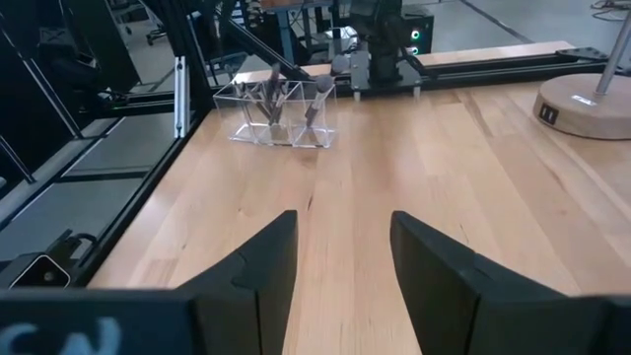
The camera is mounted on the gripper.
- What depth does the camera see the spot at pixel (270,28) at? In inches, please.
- Approximately 68.9in
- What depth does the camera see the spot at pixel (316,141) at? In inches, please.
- Approximately 19.4in
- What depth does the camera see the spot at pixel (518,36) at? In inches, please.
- Approximately 106.6in
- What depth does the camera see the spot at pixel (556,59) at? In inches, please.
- Approximately 22.7in
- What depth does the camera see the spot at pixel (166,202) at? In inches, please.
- Approximately 17.0in
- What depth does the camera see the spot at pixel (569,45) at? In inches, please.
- Approximately 24.6in
